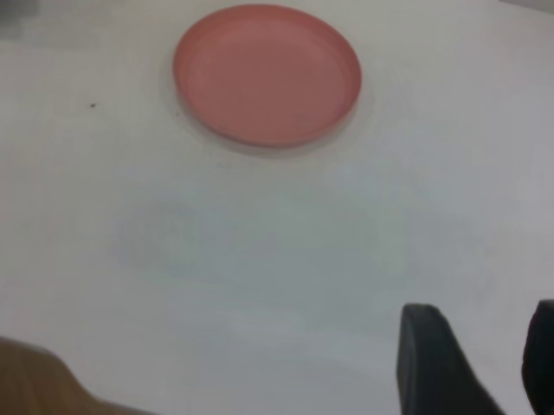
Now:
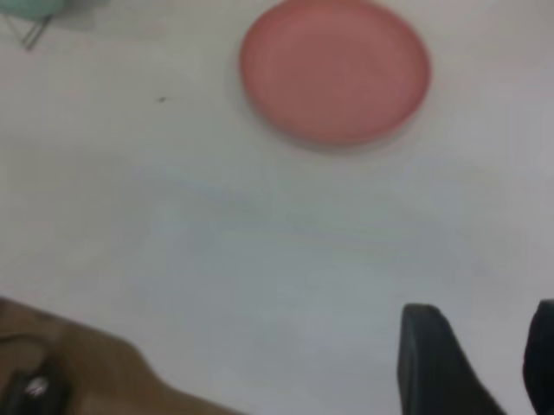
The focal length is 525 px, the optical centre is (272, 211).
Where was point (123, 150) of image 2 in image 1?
[48, 155]
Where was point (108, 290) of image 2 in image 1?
[29, 298]
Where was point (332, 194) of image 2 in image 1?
[270, 194]
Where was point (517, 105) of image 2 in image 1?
[445, 107]
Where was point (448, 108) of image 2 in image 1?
[381, 111]
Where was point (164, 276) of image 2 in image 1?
[93, 281]
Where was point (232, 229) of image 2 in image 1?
[166, 231]
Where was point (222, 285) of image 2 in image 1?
[155, 288]
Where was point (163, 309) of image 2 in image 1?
[90, 316]
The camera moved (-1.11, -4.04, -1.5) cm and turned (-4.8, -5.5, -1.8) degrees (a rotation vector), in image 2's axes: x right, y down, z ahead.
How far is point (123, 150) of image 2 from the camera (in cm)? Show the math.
Same point in image 1: (48, 155)
Lens distortion: small
With the camera's turn undone = (48, 155) rotated by (4.8, 5.5, 1.8) degrees = (105, 107)
Shift in y = 107 − 150 = -43 px
Pixels from centre = 107 − 211 = -104 px
Depth = (focal length × move down − pixels from centre × move ahead) / shift = (525 × (-4.04) − (-104) × (-1.5)) / (-43) = (-2121 − 156) / (-43) = -2277 / (-43) = 53.0 cm
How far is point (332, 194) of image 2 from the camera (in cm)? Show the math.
Same point in image 1: (270, 194)
Lens distortion: small
With the camera's turn undone = (270, 194) rotated by (4.8, 5.5, 1.8) degrees = (322, 150)
Shift in y = 150 − 194 = -44 px
Pixels from centre = 150 − 211 = -61 px
Depth = (focal length × move down − pixels from centre × move ahead) / shift = (525 × (-4.04) − (-61) × (-1.5)) / (-44) = (-2121 − 91.5) / (-44) = -2212.5 / (-44) = 50.3 cm
